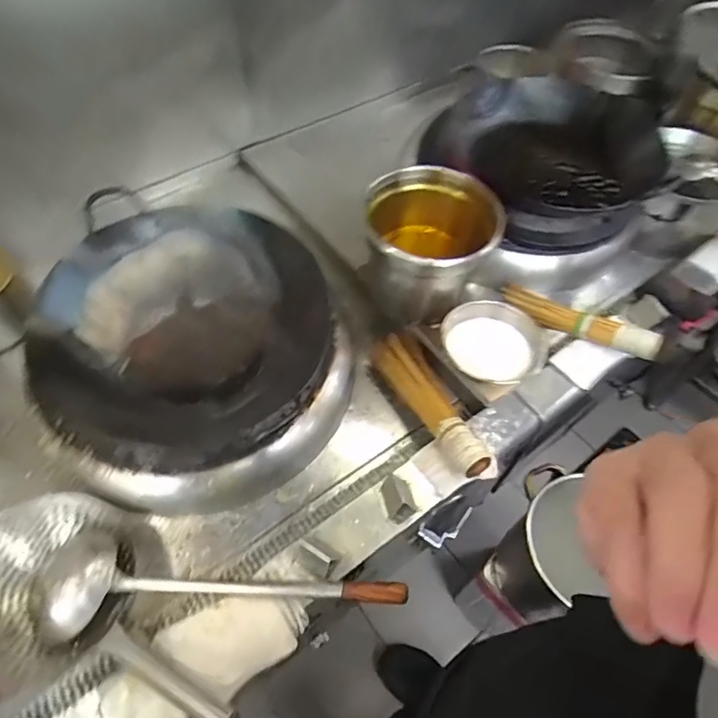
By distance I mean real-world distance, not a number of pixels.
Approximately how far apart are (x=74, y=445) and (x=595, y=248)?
1031 millimetres

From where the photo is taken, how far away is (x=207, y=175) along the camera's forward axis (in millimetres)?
1310

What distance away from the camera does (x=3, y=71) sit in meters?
1.200

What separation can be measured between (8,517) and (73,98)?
1.058 m

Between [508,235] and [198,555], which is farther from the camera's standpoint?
[508,235]

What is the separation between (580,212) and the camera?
102.4cm

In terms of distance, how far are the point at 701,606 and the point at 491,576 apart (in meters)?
1.119

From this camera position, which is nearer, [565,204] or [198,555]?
[198,555]

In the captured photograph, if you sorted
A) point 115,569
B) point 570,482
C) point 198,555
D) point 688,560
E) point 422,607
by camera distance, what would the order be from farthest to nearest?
point 422,607 → point 570,482 → point 198,555 → point 115,569 → point 688,560

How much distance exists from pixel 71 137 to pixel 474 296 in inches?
43.94

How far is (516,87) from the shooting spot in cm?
114.9

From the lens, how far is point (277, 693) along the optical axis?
4.488ft

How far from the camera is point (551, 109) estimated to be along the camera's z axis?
116.8cm

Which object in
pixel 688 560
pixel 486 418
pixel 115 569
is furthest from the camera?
pixel 486 418

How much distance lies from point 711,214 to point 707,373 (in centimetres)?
59.3

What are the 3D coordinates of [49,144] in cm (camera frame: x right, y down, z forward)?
(-80.0, -55.5, 133.6)

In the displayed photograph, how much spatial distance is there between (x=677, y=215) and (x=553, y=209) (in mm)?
446

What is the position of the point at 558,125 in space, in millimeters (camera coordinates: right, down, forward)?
(462, -540, 1195)

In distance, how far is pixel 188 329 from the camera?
2.772 ft

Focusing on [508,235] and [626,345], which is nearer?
[626,345]

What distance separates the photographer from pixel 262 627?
70.2cm

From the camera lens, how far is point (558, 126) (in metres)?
1.197

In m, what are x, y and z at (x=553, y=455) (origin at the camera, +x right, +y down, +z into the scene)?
(0.649, 0.320, 1.725)
